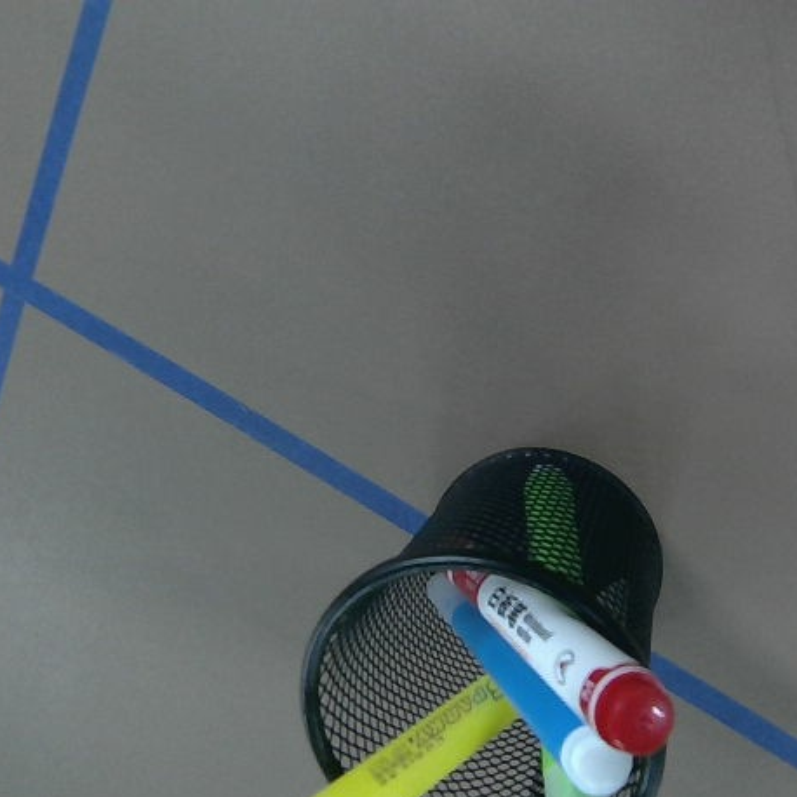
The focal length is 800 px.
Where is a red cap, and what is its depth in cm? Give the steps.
Location: (632, 709)
Edges: (631, 669), (631, 752)
Span in the image = 752 − 669 = 83 px
Real span ≈ 1.4 cm
Distance = focal length × real span / span in the image = 800 × 1.4 / 83 = 13.5 cm
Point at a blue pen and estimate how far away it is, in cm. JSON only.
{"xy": [597, 766], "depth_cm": 15.7}
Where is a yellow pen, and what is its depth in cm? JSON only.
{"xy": [420, 757], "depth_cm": 20.4}
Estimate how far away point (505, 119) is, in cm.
24.9
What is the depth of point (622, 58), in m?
0.237
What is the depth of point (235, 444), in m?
0.301
